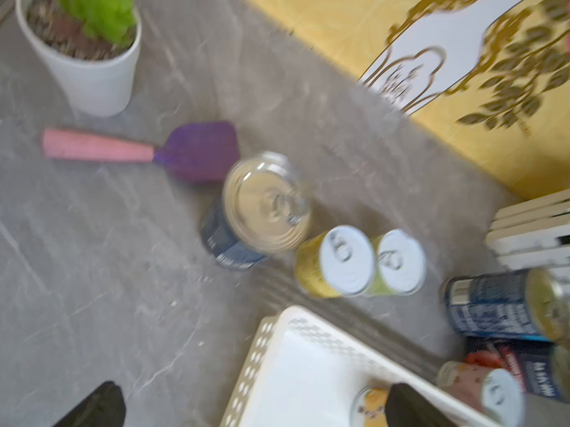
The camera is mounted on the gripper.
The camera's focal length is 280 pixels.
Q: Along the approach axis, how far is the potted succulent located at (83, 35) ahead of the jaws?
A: 22.5 centimetres
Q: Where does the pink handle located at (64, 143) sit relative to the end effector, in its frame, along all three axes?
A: 17.7 centimetres to the left, then 4.6 centimetres up, then 21.3 centimetres forward
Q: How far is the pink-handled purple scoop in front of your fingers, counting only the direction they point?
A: 27.8 centimetres
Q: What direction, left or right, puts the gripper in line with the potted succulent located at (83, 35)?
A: left
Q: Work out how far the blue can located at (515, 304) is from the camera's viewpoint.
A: 34.2 centimetres
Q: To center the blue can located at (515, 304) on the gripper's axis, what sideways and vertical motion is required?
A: 32.7 centimetres to the right, then 13.2 centimetres down
